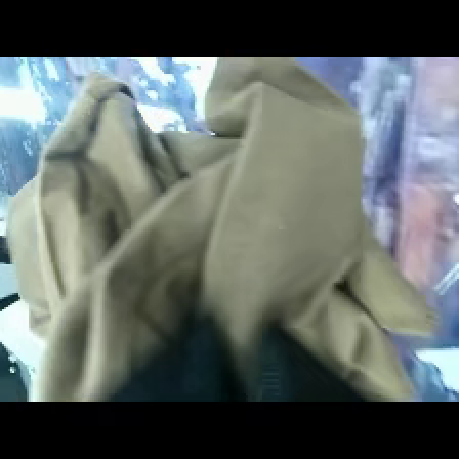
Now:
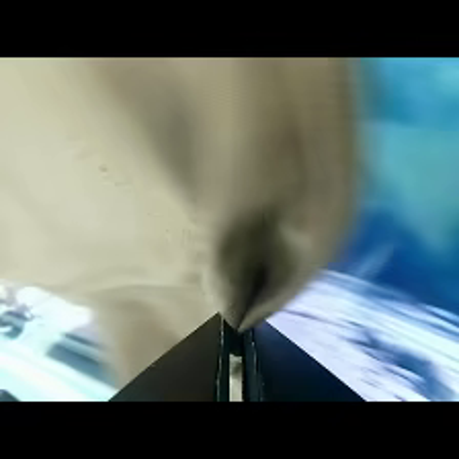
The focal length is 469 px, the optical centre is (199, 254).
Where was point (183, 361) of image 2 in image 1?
on the gripper
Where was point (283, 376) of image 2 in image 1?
on the gripper
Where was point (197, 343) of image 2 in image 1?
on the gripper
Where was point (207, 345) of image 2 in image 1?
on the gripper
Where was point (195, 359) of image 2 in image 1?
on the gripper
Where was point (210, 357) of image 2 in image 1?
on the gripper
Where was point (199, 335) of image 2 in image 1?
on the gripper
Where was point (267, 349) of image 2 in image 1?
on the gripper
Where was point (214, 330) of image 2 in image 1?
on the gripper
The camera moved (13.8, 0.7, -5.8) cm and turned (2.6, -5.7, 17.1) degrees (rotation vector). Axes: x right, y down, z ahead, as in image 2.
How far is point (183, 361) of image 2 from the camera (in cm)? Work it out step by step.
Same point in image 1: it moves with the camera, so can't triangulate
Depth: about 12.0 cm
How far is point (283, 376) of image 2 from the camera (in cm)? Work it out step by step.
Same point in image 1: it moves with the camera, so can't triangulate
Depth: about 11.3 cm
